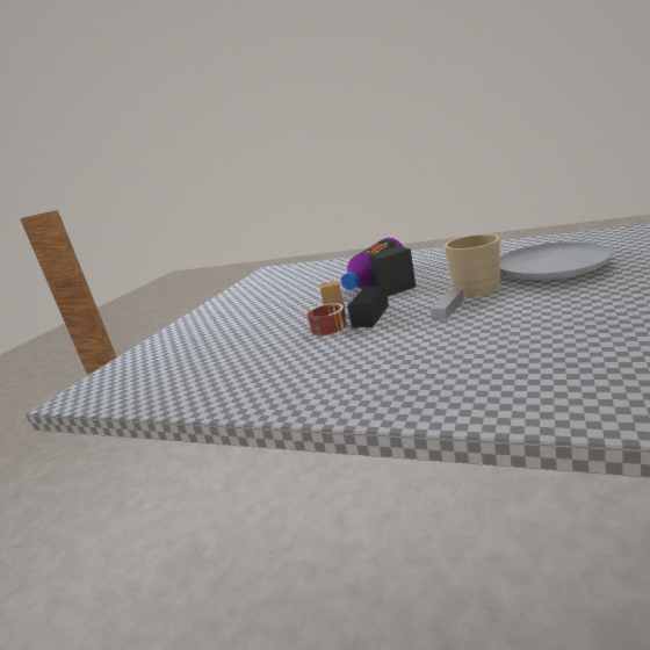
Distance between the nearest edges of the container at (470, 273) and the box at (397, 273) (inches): 2.8
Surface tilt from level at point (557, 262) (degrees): 0
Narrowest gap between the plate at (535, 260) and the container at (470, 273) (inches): 0.3
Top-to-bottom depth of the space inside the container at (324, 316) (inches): 1.1
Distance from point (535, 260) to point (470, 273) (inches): 7.3
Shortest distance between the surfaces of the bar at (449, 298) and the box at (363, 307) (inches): 3.3
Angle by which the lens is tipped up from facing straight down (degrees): 70
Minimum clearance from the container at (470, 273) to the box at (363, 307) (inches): 4.1
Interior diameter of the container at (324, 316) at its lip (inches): 2.0
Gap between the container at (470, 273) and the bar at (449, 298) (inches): 0.5
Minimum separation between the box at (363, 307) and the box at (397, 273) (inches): 1.9
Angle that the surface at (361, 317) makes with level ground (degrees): 90
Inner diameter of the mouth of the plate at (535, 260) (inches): 6.7
